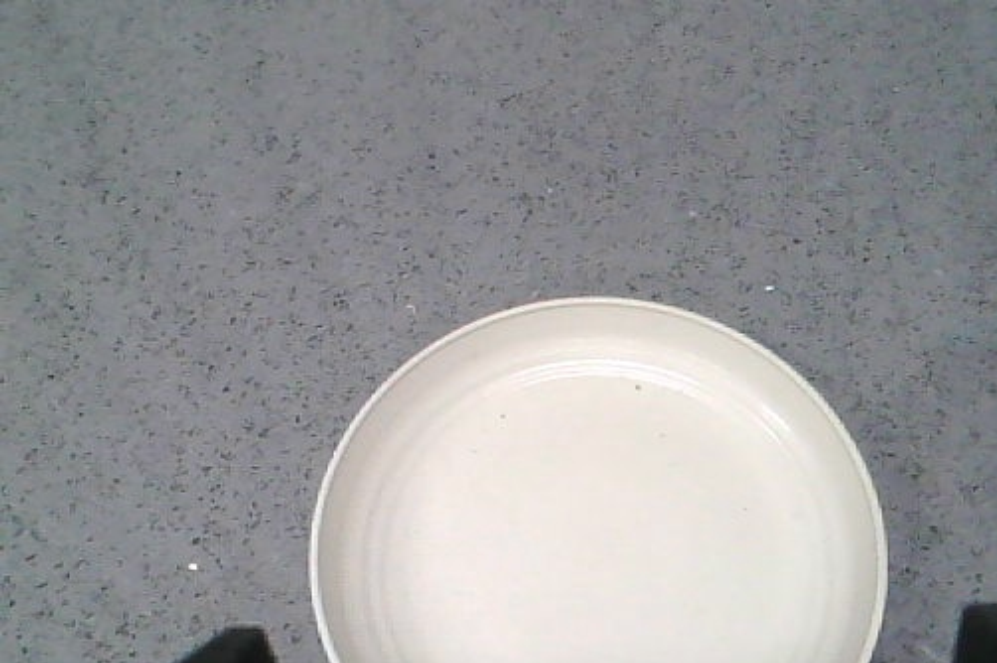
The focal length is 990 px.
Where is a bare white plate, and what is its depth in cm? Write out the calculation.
Position in the image: (598, 554)
Edge pixels: (310, 564), (884, 564)
Apparent size = 884 - 310 = 574 px
True size: about 19.0 cm
Distance from the camera = focal length * true size / apparent size = 990 * 19.0 / 574 = 32.8 cm
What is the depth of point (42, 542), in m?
0.357
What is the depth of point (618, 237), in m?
0.438
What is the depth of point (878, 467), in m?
0.384
